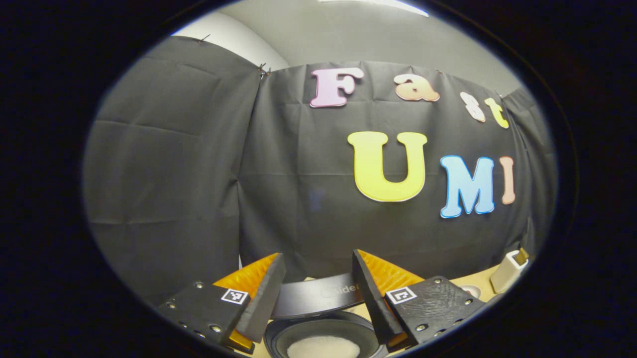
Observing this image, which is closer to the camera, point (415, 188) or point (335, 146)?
point (415, 188)

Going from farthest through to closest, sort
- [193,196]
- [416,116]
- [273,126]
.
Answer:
[273,126] > [416,116] > [193,196]

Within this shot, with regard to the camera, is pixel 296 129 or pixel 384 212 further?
pixel 296 129

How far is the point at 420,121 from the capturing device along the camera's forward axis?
0.606 m

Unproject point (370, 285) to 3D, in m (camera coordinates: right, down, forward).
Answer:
(0.038, 0.086, 0.088)

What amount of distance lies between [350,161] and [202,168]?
659 mm

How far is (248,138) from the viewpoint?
2.643ft

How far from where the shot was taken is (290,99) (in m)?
0.799

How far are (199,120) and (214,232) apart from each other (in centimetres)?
60.2

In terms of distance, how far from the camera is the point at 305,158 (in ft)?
2.305

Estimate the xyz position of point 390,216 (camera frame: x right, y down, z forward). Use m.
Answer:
(0.289, 0.162, 0.581)

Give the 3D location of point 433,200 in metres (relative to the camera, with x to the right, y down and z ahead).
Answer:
(0.488, 0.094, 0.546)

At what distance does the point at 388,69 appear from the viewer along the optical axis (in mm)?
706

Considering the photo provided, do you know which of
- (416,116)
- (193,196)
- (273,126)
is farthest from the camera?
(273,126)

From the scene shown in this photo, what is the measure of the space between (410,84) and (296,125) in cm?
72.9

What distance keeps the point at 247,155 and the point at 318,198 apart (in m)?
0.466

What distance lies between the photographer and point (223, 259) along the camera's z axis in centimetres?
60.3

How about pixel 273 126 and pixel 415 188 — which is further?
pixel 273 126

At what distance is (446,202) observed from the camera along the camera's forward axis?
527 millimetres

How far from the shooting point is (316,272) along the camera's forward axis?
61.3 cm

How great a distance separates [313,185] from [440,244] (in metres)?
0.668

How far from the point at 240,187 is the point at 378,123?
2.533ft

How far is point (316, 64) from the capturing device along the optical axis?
83.3 centimetres
